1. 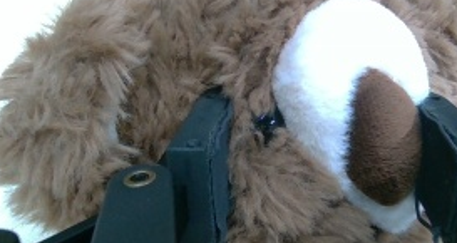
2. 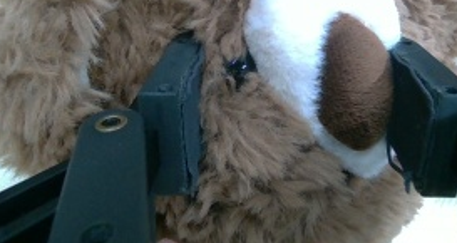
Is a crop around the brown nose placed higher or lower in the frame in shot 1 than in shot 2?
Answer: lower
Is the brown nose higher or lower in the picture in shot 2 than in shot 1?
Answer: higher
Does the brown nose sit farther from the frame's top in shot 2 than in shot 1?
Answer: no
